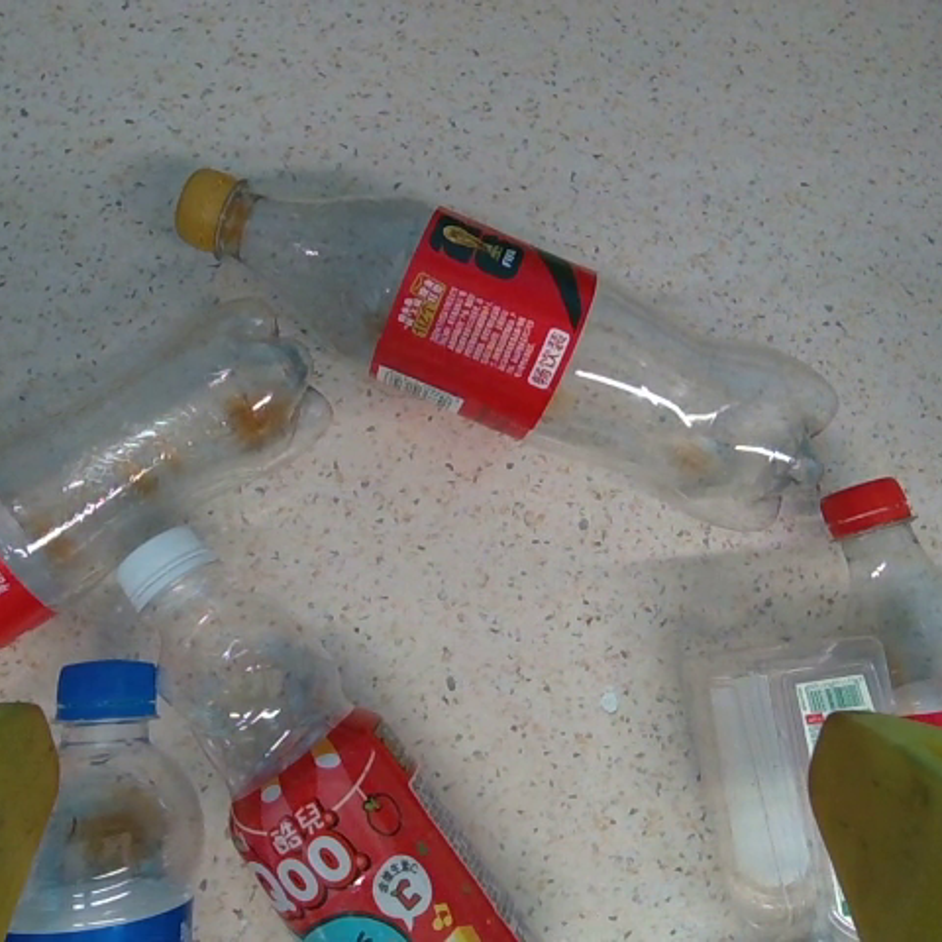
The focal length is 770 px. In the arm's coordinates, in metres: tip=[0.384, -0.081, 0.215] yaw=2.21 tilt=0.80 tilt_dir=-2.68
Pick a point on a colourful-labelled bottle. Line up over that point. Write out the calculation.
Colourful-labelled bottle: pixel (350, 835)
Where the gripper would land: (348, 730)
Error right in the image ~ 0.001 m
Error up in the image ~ -0.028 m
Image right, in the arm's axes = (cos(yaw), sin(yaw)) = (cos(2.21), sin(2.21)) = (-0.597, 0.803)
Image up, in the arm's axes = (-sin(yaw), cos(yaw)) = (-0.803, -0.597)
Move = error right * image right + error up * image up = 0.001 * (-0.597, 0.803) + (-0.028) * (-0.803, -0.597) = (0.022, 0.018) m
Target = tip + move = (0.384, -0.081) + (0.022, 0.018) = (0.406, -0.063) m
Distance to move = sqrt(0.022**2 + 0.018**2) = 0.028 m
Lined up to begin with (within 0.02 m)? 0.028 >= 0.02, so no
